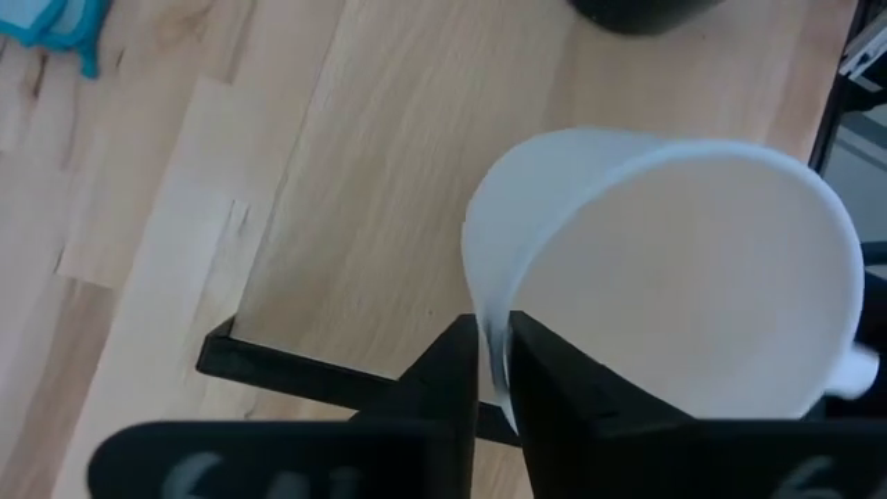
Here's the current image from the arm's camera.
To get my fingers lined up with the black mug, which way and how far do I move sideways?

right: 58 mm

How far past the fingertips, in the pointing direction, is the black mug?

109 mm

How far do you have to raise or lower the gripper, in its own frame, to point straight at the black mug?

up: 83 mm

